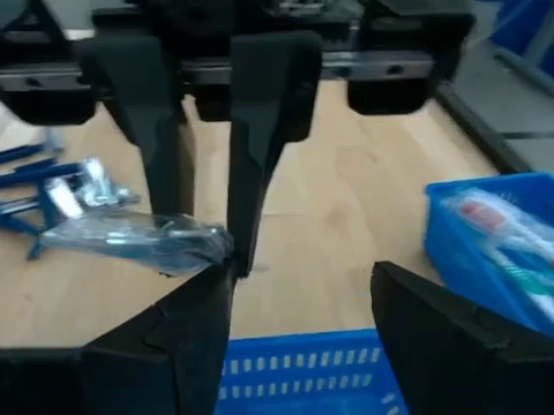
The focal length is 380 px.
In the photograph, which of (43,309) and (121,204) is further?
(121,204)

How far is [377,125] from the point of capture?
461mm

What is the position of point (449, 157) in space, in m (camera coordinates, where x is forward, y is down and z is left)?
(0.418, -0.055, -0.190)

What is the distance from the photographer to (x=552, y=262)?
23.5 cm

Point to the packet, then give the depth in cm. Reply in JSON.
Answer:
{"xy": [140, 243], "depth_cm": 10.3}

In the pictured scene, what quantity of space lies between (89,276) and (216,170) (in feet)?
0.523

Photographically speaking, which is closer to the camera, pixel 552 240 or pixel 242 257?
pixel 242 257

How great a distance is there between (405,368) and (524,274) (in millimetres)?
209

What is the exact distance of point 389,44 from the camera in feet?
0.467

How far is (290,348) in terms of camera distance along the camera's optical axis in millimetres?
195

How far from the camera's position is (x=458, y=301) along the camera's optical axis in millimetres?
78

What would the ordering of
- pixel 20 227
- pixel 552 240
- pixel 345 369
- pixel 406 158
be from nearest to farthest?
pixel 345 369 → pixel 552 240 → pixel 20 227 → pixel 406 158

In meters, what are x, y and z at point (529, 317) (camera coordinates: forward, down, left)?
(0.231, 0.067, -0.153)

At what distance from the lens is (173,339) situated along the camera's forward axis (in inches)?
2.38

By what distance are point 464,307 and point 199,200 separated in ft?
0.973

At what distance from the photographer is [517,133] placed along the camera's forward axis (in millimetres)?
2131

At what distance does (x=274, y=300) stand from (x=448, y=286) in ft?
0.436

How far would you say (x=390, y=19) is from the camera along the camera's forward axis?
0.429 ft
